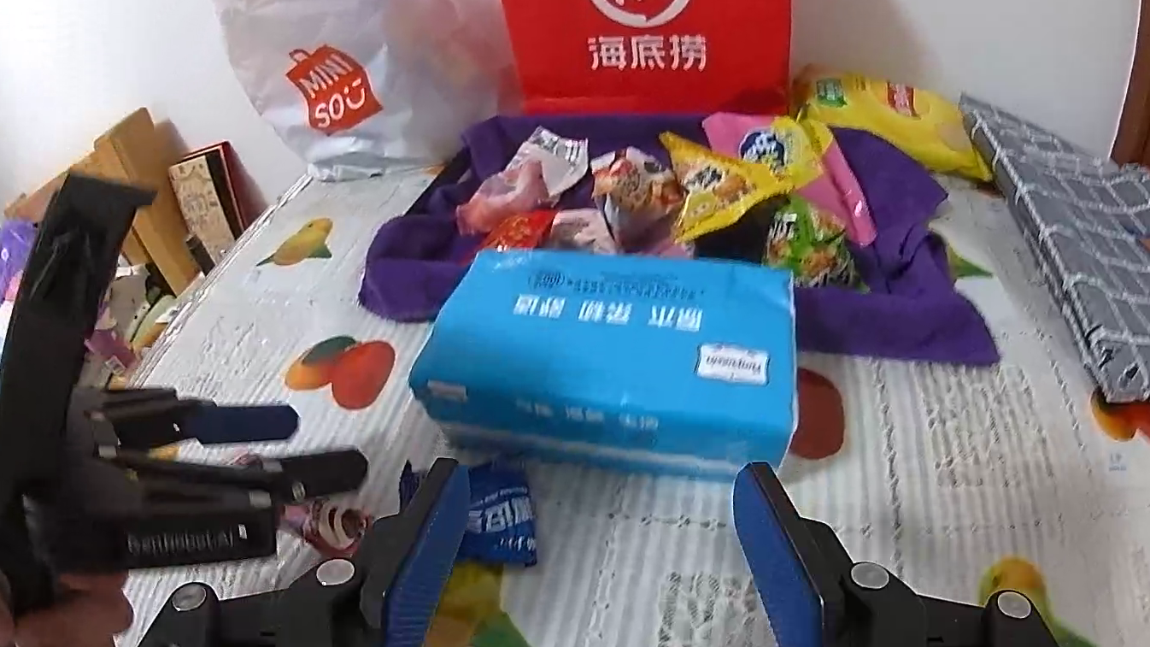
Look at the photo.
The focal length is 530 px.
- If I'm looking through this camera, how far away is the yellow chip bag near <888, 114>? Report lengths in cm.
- I'd estimate 36.9 cm.
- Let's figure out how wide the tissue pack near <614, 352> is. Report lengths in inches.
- 3.6 in, roughly.
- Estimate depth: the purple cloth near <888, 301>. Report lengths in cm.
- It's 23.1 cm away.
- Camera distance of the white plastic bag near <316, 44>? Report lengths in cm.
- Roughly 34.3 cm from the viewpoint.
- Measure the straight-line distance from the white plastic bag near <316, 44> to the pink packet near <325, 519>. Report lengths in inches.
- Around 14.7 in, point to point.
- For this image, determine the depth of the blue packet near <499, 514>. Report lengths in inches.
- The depth is 8.0 in.
